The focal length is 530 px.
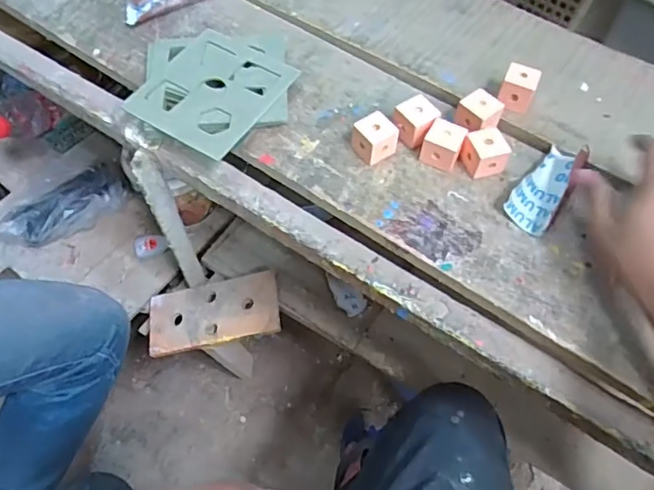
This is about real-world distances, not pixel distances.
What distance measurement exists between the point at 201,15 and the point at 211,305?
0.39m

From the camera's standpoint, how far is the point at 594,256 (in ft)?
1.49

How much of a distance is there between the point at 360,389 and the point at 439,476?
0.57 metres

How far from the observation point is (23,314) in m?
0.57

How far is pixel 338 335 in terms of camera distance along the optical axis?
73.4 centimetres

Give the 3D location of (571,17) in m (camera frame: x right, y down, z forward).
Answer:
(0.368, -0.343, 0.805)

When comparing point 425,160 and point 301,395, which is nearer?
point 425,160

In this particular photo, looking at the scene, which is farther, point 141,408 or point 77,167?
point 141,408

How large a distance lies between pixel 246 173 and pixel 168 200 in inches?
5.90

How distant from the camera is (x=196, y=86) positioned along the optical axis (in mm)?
535

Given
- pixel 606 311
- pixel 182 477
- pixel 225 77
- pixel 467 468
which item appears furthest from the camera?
pixel 182 477

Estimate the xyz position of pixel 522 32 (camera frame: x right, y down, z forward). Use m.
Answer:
(0.223, -0.243, 0.611)

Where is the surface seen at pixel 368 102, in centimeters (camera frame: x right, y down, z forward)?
(4.2, -14.7, 55.0)

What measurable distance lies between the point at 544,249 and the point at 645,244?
0.290ft

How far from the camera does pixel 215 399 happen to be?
3.355 feet

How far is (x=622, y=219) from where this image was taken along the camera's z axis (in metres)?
0.40

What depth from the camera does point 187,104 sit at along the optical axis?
52.2 cm

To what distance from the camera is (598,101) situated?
0.56 metres

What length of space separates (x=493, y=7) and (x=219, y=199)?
395 mm

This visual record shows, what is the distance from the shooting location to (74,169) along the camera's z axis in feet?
2.91

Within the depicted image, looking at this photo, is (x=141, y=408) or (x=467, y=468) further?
(x=141, y=408)

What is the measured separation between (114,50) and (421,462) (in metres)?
0.54

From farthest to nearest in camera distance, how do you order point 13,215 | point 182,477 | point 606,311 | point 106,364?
1. point 182,477
2. point 13,215
3. point 106,364
4. point 606,311
